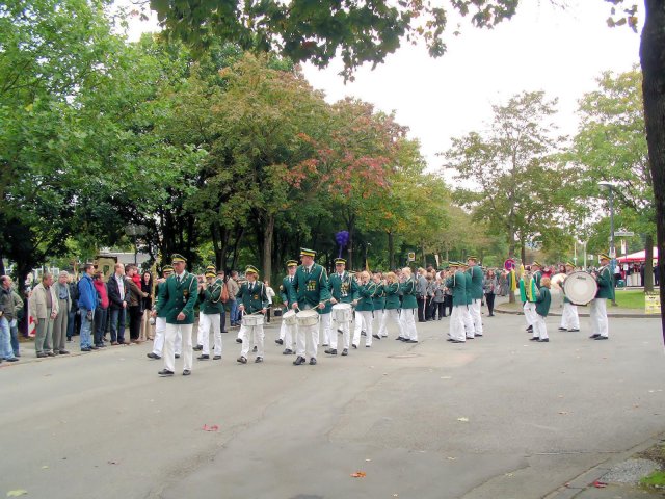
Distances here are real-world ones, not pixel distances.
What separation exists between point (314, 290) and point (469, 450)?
7572 millimetres

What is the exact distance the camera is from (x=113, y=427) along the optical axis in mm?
8062

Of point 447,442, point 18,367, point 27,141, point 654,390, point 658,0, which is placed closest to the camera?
point 658,0

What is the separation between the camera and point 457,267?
18719 mm

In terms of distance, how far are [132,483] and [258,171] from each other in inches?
945

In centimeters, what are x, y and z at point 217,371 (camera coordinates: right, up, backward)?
(-207, -220, -1252)

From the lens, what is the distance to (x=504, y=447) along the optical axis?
22.8ft

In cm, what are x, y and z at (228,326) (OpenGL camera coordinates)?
(-369, -274, -2453)

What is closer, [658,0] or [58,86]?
[658,0]

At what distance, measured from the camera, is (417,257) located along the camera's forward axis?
71.2 metres

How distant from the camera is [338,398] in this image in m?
9.66

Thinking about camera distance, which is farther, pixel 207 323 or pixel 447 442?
pixel 207 323

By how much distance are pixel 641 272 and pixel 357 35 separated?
54.1 metres

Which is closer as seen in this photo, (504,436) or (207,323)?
(504,436)

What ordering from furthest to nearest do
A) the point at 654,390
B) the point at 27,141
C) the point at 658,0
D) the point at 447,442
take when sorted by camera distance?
the point at 27,141 → the point at 654,390 → the point at 447,442 → the point at 658,0

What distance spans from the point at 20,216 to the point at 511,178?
21955 mm

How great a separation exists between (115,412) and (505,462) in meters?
5.08

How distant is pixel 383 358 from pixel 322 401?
5.10m

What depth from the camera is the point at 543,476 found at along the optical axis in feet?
19.7

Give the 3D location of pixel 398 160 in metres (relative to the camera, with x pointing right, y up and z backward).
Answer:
(3.69, 4.97, -38.78)

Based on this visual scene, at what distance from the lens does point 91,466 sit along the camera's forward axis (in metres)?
6.50

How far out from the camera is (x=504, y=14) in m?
9.68

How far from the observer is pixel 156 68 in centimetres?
2186
